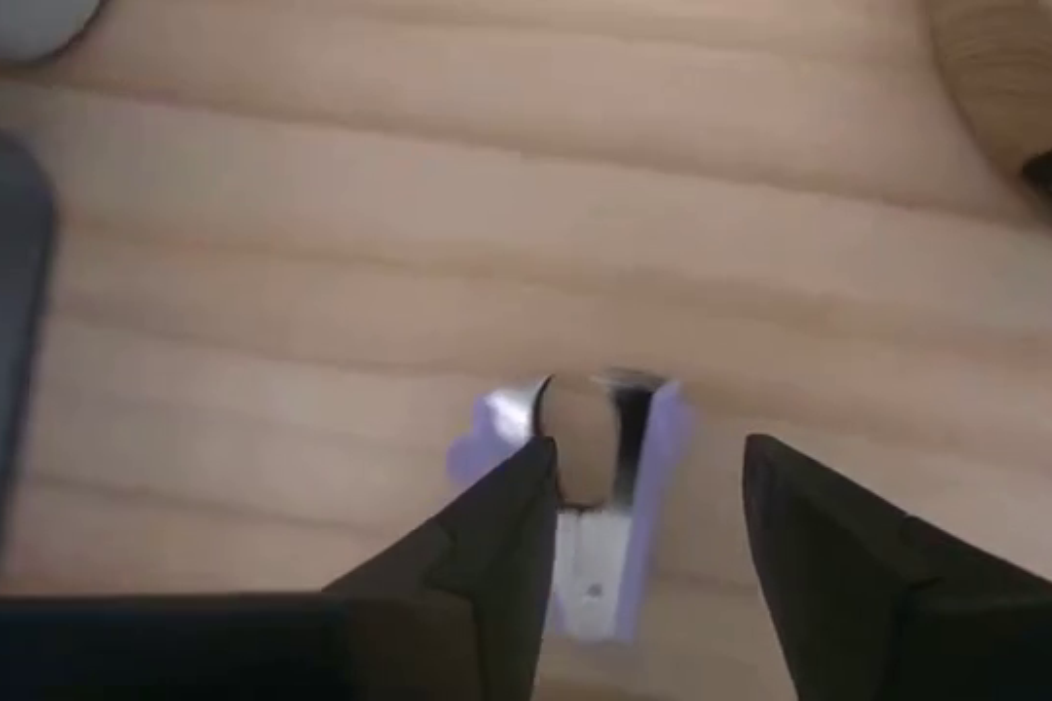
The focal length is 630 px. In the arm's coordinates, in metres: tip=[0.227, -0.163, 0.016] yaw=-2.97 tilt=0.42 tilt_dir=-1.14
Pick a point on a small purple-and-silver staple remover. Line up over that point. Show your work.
Small purple-and-silver staple remover: pixel (587, 487)
Where the gripper would land: (661, 449)
Gap right in the picture ≈ -0.016 m
Gap up in the picture ≈ -0.008 m
Picture right, in the arm's axes = (cos(yaw), sin(yaw)) = (cos(-2.97), sin(-2.97)) = (-0.985, -0.171)
Picture up, in the arm's axes = (-sin(yaw), cos(yaw)) = (0.171, -0.985)
Move = gap right * picture right + gap up * picture up = -0.016 * (-0.985, -0.171) + (-0.008) * (0.171, -0.985) = (0.014, 0.011) m
New position = tip + move = (0.227, -0.163) + (0.014, 0.011) = (0.241, -0.152) m
Distance to move = sqrt(0.014^2 + 0.011^2) = 0.018 m
Lined up to begin with (within 0.02 m)? 0.018 < 0.02, so yes
